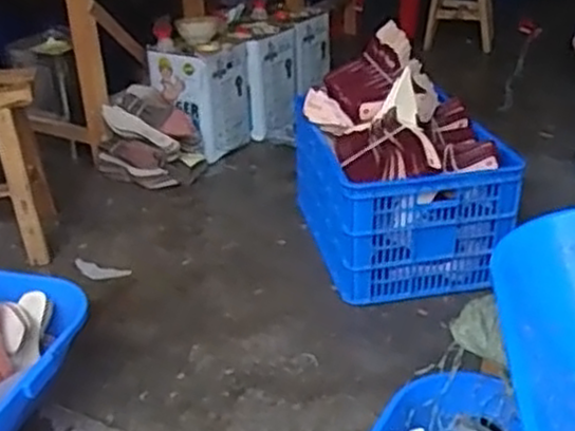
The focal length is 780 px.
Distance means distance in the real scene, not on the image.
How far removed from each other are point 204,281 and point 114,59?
120.1 cm

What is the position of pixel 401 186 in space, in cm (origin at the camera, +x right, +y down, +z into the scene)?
(24.4, -6.2, 166.8)

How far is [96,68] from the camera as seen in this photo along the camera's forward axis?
235.3 centimetres

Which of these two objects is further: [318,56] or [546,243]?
[318,56]

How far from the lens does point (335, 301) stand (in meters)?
1.75

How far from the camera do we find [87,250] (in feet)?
6.67

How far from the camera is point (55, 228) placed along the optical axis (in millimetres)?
2146

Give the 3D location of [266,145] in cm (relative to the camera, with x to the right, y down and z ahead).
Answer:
(-6.9, -23.6, 261.3)

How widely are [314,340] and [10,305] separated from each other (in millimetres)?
619

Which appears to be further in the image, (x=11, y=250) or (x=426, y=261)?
(x=11, y=250)

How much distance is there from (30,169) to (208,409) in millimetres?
922

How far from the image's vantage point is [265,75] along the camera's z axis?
2607 millimetres

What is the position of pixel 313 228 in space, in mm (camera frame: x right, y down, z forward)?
(67, 34, 2021)

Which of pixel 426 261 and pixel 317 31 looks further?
pixel 317 31

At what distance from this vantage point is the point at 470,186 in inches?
66.48

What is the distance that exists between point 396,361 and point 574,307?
0.70 meters

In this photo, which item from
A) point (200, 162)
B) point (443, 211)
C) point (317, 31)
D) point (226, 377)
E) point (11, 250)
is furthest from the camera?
point (317, 31)

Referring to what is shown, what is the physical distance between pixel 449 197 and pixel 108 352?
0.80 m

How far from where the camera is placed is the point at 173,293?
182.3 centimetres

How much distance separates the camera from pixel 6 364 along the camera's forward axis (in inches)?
51.59

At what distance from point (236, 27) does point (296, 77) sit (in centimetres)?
28.0

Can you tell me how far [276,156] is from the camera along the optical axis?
2542mm

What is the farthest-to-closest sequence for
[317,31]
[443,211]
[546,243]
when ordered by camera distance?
[317,31] → [443,211] → [546,243]
